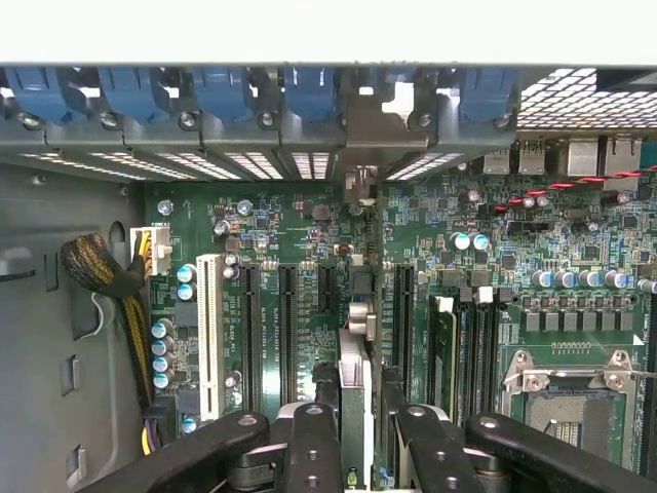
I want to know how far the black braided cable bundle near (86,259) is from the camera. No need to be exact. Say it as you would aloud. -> Fifteen centimetres.
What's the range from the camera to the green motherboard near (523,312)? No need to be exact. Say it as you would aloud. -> Twenty-two centimetres.
